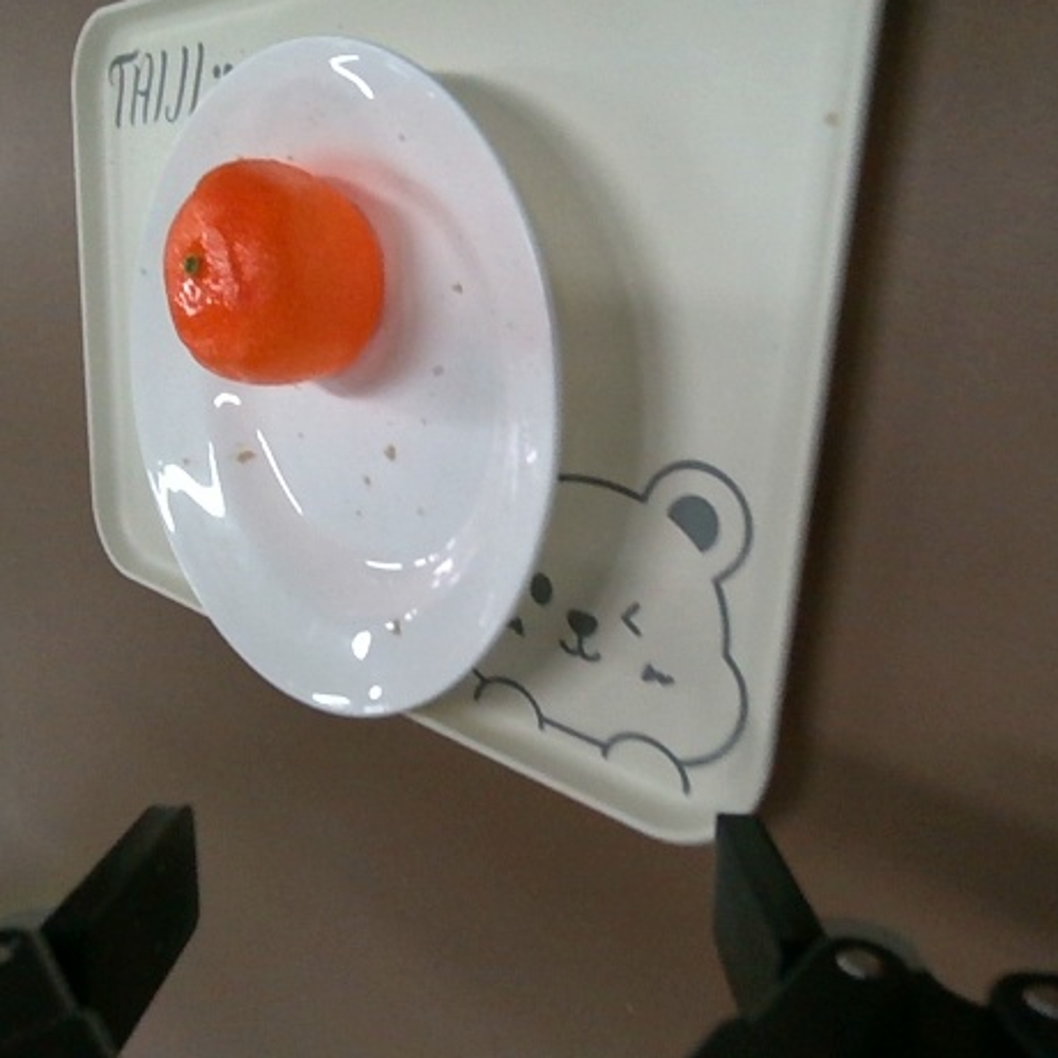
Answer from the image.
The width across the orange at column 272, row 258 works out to 2.8 in.
